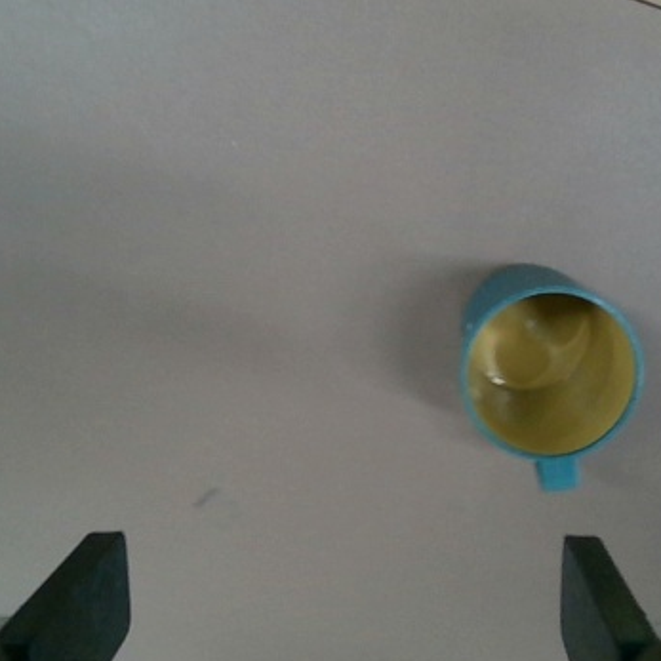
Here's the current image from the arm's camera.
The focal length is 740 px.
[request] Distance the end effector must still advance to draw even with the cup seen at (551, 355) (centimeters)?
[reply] 26.2 cm or so.
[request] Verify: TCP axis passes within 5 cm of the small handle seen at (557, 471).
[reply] no
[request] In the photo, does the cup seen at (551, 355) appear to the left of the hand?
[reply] no
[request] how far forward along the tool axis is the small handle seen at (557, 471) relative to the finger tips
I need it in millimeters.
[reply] Something like 187 mm.
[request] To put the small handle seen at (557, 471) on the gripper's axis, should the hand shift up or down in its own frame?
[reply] The gripper should go down.
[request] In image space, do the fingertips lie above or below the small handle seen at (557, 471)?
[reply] In the photo, the fingertips are below the small handle seen at (557, 471).
